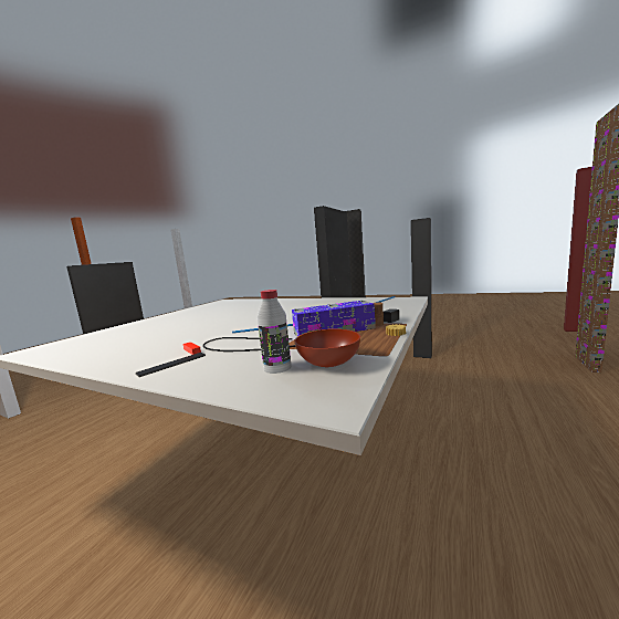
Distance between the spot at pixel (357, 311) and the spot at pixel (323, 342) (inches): 6.9 inches
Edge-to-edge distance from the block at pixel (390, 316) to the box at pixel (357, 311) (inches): 2.0 inches
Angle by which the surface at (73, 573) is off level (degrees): 0 deg
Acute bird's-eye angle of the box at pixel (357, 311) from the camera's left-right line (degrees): 14 deg
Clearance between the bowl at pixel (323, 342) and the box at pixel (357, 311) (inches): 4.1 inches
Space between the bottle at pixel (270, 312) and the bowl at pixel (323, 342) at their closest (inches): 0.4 inches
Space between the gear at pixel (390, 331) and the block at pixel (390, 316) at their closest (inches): 3.2 inches
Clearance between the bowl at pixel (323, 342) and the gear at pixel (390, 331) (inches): 5.7 inches
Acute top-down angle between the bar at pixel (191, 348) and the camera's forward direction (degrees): 39 deg
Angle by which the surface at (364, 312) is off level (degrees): 90 deg
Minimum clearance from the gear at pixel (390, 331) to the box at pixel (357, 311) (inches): 1.8 inches
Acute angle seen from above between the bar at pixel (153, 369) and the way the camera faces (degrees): 46 deg
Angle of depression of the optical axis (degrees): 11 deg
